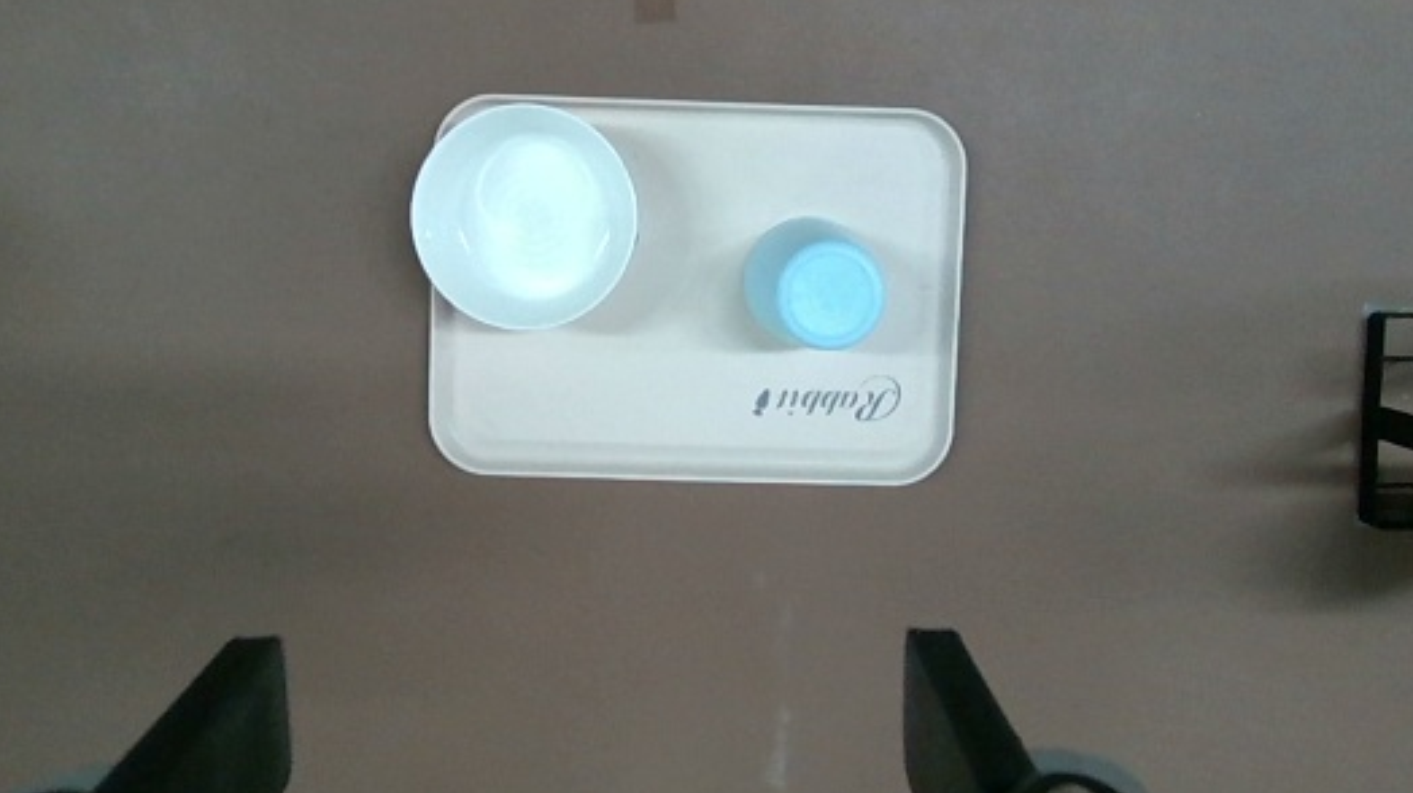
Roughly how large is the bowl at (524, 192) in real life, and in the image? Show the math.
True size ≈ 12.4 cm
Edges: (523, 103), (523, 330)
Size in the image = 330 - 103 = 227 px
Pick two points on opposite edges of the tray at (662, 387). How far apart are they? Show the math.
True size ≈ 22.0 cm
Edges: (690, 479), (703, 104)
Size in the image = √((703 - 690)² + (479 - 104)²) = 375 px
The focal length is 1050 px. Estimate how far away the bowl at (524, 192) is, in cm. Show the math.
Depth = focal length × true size / size in the image = 1050 × 12.4 / 227 = 57.4 cm
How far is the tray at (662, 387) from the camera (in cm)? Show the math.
Depth = focal length × true size / size in the image = 1050 × 22.0 / 375 = 61.6 cm
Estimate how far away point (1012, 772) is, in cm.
11.4
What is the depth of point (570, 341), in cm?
61.2
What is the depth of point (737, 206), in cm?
60.9
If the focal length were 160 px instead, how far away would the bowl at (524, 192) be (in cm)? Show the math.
Depth = focal length × true size / size in the image = 160 × 12.4 / 227 = 8.7 cm
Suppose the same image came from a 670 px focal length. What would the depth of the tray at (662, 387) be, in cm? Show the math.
Depth = focal length × true size / size in the image = 670 × 22.0 / 375 = 39.3 cm
